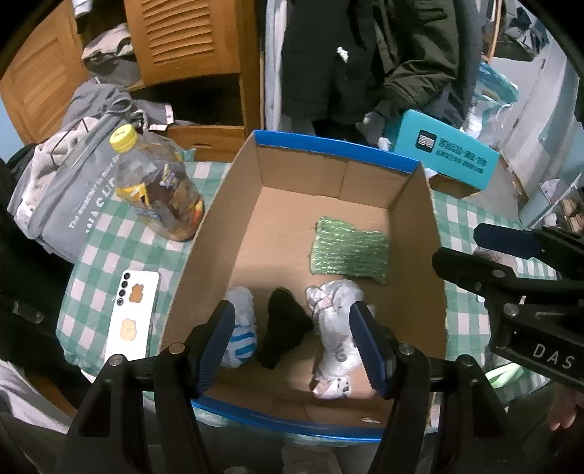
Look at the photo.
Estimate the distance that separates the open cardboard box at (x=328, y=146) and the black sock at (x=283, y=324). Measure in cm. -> 21.7 centimeters
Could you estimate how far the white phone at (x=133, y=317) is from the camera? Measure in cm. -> 24.6 centimeters
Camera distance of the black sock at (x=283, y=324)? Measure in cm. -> 22.4 centimeters
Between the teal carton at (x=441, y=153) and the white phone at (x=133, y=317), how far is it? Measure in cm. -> 71.6 centimeters
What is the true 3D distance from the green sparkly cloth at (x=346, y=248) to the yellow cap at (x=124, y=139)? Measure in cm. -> 29.4 centimeters
